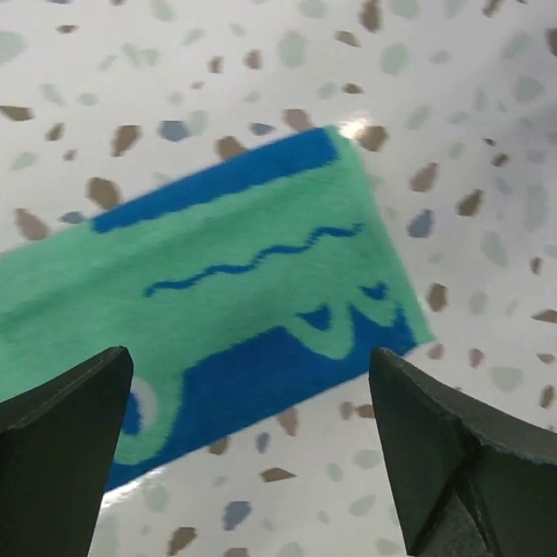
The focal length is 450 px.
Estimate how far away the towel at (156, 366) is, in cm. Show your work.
Real size ≈ 13.0 cm
Edge pixels: (94, 220), (191, 449)
Apparent size = √((191 − 94)² + (449 − 220)²) = 249 px
Distance from the camera = focal length × real size / apparent size = 450 × 13.0 / 249 = 23.5 cm
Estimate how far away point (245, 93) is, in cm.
24.4
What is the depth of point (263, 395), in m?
0.242
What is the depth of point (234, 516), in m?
0.245
